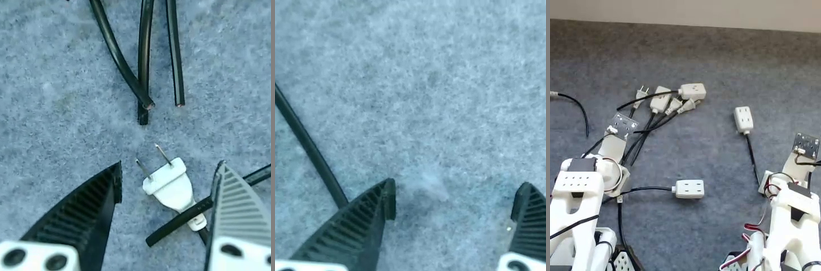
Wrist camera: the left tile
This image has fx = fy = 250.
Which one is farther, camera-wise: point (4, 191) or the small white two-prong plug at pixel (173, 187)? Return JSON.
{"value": "point (4, 191)"}

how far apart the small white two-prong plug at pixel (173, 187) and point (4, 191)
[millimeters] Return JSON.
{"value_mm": 100}

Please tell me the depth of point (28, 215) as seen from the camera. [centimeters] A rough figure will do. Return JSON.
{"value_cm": 15}

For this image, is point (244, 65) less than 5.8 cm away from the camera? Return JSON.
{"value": false}

